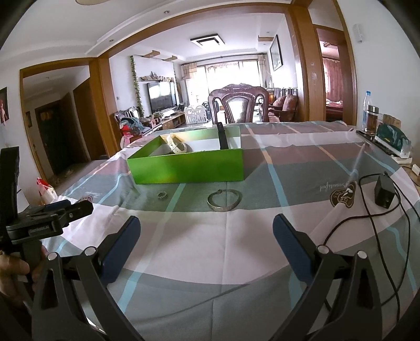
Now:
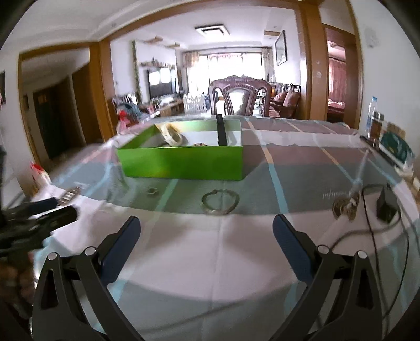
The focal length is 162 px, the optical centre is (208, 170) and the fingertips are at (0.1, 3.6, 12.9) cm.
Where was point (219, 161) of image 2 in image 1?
[222, 165]
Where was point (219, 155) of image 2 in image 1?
[222, 159]
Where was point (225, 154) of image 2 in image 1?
[228, 158]
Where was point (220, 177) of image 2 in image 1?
[224, 179]
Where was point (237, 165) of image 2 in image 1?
[239, 167]
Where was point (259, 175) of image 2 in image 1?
[260, 175]
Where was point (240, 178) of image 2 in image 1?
[242, 178]
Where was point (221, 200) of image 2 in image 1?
[225, 198]
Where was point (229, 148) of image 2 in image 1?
[230, 152]
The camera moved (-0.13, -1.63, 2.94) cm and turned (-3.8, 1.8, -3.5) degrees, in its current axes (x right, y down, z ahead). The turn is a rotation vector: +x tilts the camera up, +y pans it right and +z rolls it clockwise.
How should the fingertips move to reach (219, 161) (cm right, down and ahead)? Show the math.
Same point in image 1: (222, 165)
Lens distortion: small
Without the rotation = (222, 165) rotated by (3.8, -1.8, 3.5) degrees = (218, 155)
Shift in y = 155 - 161 = -6 px, too small to triangulate
Depth ≈ 29.7 cm
Right of the camera = (x - centre x) * depth / focal length = (219 - 208) * 29.7 / 162 = 2.0 cm
Down from the camera = (y - centre y) * depth / focal length = (161 - 170) * 29.7 / 162 = -1.7 cm
From the fingertips = (right, down, depth) - fingertips = (2.0, -1.7, 29.7) - (0.1, 3.6, 12.9) = (1.9, -5.3, 16.8) cm
Between the fingers? no
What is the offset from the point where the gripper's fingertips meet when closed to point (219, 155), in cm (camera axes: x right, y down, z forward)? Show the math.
Same point in image 1: (222, 159)
Lens distortion: small
Without the rotation = (222, 159) rotated by (3.8, -1.8, 3.5) degrees = (218, 149)
Shift in y = 149 - 155 = -6 px, too small to triangulate
Depth ≈ 29.0 cm
Right of the camera ≈ 2.1 cm
Down from the camera ≈ -2.8 cm
From the fingertips = (right, down, depth) - fingertips = (2.1, -2.8, 29.0) - (0.1, 3.6, 12.9) = (2.0, -6.4, 16.1) cm
Between the fingers? no
